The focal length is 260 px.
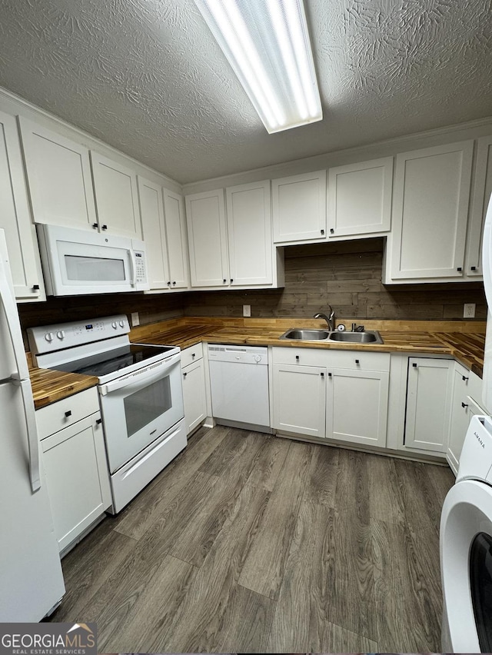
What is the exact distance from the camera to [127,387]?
5.31ft

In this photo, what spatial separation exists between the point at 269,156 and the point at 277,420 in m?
2.27

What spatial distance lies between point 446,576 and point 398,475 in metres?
1.28

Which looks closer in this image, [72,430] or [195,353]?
[72,430]

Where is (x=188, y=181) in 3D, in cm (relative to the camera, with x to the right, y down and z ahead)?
(-57, -146, 263)

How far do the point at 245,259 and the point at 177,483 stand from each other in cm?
195

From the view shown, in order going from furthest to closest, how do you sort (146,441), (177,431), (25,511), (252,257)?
(252,257) > (177,431) > (146,441) > (25,511)

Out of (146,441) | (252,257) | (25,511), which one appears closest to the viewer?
(25,511)

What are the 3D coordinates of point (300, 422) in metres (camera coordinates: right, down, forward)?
(0.47, 0.82, 2.29)

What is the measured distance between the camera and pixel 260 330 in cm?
269

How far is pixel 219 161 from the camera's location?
225 centimetres

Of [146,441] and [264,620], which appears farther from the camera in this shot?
[146,441]

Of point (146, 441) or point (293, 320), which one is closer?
point (146, 441)

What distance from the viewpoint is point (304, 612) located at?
113 cm

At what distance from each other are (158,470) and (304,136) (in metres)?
2.66

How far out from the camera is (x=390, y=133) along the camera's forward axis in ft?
6.33

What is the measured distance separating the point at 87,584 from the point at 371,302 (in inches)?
106

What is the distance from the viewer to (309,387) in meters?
2.21

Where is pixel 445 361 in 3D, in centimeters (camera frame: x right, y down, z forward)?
(136, 23, 180)

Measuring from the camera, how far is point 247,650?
101cm

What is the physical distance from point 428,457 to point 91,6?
3085 millimetres

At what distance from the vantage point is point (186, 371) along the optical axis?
2277 mm

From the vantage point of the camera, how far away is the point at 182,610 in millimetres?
1146
